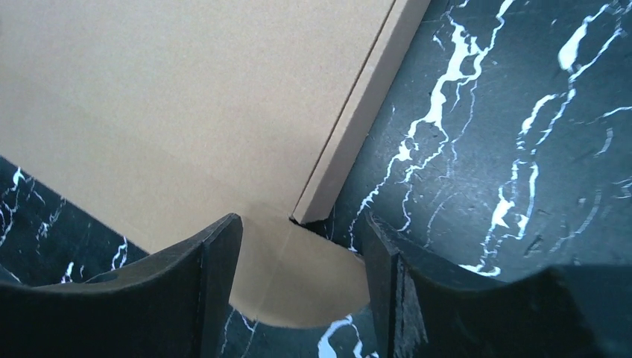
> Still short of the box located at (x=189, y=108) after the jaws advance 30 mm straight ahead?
yep
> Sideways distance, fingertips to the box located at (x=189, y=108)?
left 5.8 cm
